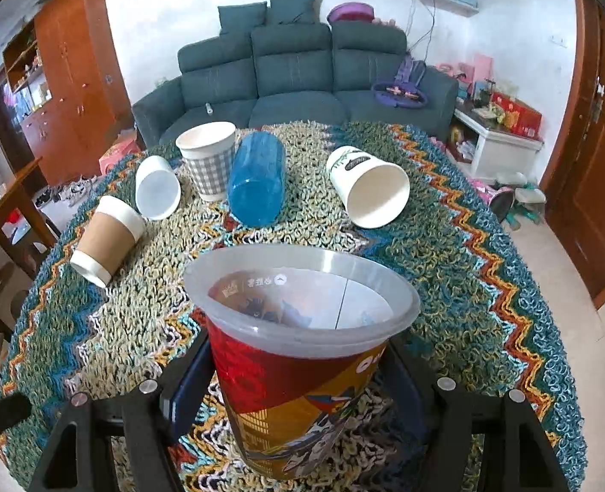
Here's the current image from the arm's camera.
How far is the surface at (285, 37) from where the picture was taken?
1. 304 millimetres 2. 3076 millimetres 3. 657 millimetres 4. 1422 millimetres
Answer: 4. 1422 millimetres
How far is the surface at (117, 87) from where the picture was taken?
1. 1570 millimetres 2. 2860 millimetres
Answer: 1. 1570 millimetres
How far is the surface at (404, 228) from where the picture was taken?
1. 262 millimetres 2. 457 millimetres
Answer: 1. 262 millimetres
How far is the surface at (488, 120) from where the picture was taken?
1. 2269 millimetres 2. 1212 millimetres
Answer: 2. 1212 millimetres
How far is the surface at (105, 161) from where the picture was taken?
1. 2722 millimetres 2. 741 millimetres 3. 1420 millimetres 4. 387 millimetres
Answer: 3. 1420 millimetres
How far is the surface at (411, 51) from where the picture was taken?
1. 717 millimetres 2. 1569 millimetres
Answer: 2. 1569 millimetres
